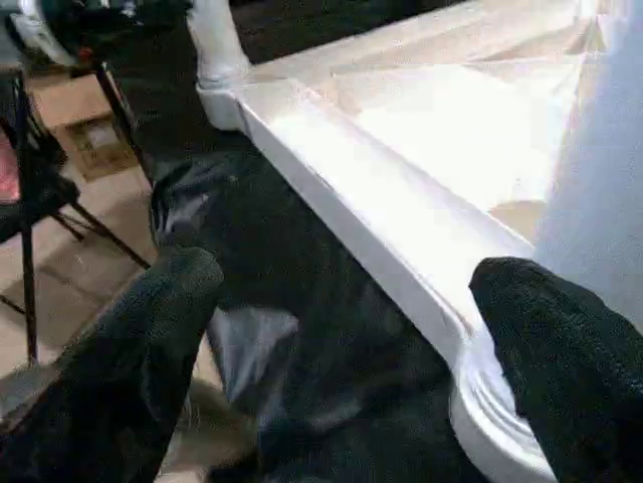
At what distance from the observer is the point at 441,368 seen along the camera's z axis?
193mm

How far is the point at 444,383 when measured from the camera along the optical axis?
0.187 metres

